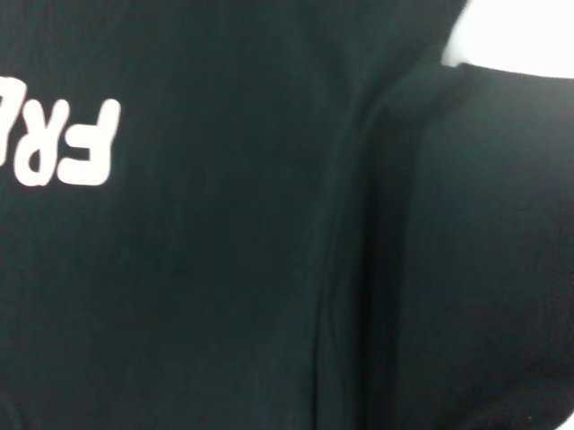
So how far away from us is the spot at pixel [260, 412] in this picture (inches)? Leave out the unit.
8.8
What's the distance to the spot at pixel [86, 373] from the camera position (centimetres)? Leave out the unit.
26.6
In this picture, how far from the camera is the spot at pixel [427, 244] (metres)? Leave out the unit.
0.210
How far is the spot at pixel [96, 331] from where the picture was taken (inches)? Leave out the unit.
10.5
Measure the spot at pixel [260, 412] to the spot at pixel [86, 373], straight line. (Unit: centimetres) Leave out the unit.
9.6
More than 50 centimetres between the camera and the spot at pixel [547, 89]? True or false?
False.
